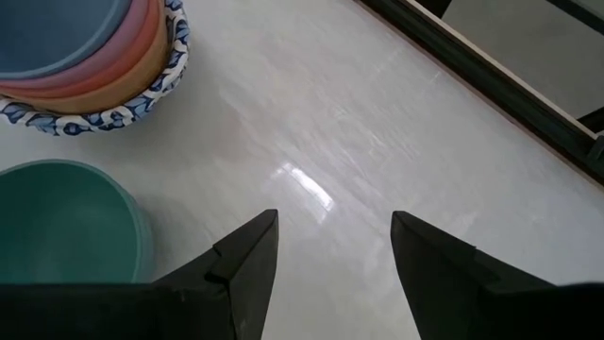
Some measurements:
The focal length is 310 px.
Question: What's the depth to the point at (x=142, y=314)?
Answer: ~3.6 centimeters

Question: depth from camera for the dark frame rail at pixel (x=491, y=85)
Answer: ~32.6 centimeters

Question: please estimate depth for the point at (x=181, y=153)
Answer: ~31.3 centimeters

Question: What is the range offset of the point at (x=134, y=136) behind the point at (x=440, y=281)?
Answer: ~24.4 centimeters

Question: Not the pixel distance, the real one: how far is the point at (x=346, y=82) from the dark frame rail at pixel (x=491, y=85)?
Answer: ~15.5 centimeters

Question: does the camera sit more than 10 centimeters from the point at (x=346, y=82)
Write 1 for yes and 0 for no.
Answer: 1

